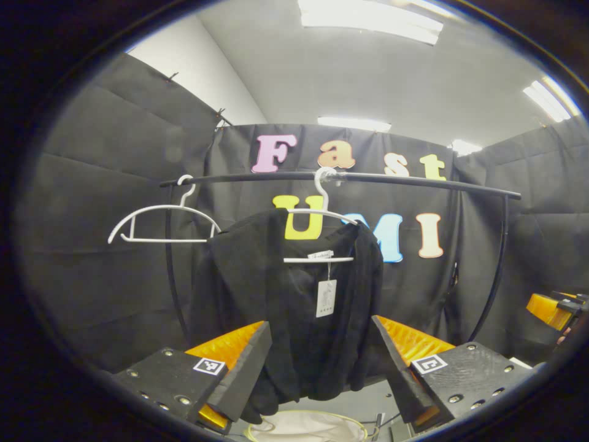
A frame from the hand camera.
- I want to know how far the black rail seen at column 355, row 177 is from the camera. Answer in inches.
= 14.2
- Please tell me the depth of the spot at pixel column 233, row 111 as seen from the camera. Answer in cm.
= 215.9
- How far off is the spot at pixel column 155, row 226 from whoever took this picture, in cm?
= 85.1
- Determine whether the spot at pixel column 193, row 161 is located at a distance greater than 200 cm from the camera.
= No.
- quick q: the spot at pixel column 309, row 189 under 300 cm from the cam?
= Yes.
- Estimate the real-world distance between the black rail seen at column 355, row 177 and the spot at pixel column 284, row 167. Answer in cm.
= 98.5
